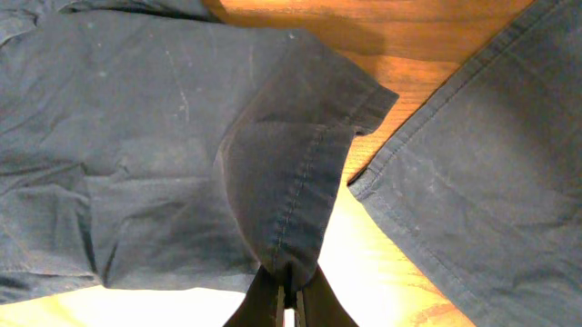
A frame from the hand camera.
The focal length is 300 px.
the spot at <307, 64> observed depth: 22.5 cm
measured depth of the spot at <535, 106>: 21.8 cm
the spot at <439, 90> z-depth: 22.8 cm
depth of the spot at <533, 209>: 22.3 cm
